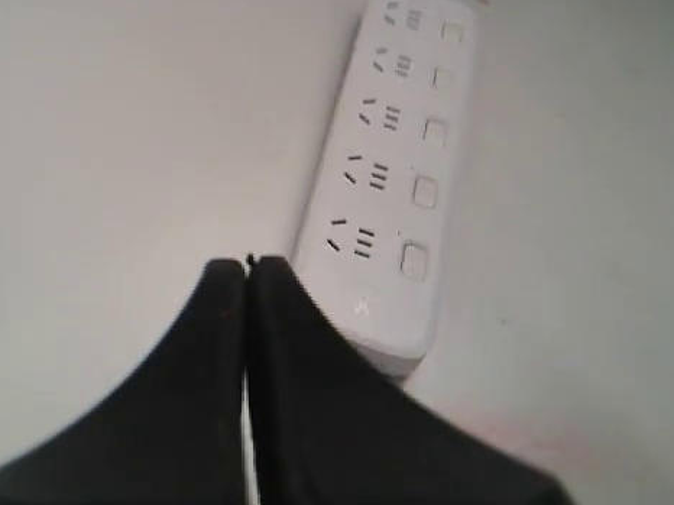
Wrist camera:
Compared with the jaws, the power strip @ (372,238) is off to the right.
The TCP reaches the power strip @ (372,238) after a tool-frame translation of 62 mm right, 87 mm down and 201 mm forward.
